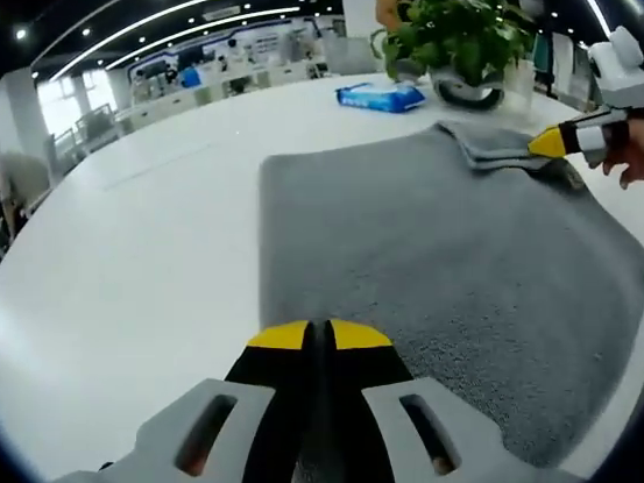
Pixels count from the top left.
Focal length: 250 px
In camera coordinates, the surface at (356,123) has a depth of 36.8 cm.
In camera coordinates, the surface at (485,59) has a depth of 29.1 cm.
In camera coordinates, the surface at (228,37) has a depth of 373.0 cm.
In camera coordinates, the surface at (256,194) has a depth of 23.7 cm.
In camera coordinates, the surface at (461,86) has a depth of 37.4 cm.
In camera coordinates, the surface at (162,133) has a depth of 55.6 cm.
